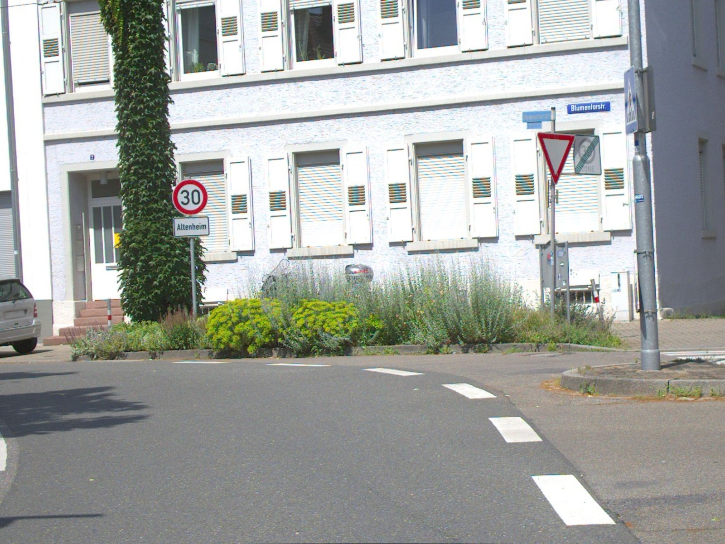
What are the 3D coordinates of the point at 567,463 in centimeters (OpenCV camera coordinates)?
(131, 121, 986)

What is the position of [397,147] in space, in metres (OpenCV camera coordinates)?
(0.68, -2.41, 30.16)

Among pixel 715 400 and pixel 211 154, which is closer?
pixel 715 400

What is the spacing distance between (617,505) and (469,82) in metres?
21.7

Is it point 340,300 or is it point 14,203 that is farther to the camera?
point 14,203

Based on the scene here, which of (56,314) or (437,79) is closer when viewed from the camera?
(437,79)

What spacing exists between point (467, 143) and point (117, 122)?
7.77m

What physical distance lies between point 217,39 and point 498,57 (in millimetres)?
7167

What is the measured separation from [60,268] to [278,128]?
586 centimetres

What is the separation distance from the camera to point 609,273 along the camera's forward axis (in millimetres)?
28579

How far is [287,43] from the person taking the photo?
31.0 metres

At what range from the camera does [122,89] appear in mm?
32776

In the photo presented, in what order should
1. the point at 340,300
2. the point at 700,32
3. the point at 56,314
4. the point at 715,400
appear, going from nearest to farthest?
1. the point at 715,400
2. the point at 340,300
3. the point at 700,32
4. the point at 56,314

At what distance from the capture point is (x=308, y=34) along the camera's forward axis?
3111 centimetres

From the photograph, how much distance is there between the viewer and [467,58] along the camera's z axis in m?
29.5

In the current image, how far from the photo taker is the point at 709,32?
32.6m

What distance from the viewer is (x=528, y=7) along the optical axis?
1143 inches

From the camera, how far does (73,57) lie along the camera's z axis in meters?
32.9

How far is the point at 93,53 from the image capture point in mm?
32952

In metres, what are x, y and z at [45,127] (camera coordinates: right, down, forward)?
(-6.78, -3.07, 33.22)

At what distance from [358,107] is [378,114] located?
1.47 feet

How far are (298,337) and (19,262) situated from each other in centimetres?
1254

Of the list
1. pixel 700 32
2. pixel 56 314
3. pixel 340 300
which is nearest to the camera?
pixel 340 300
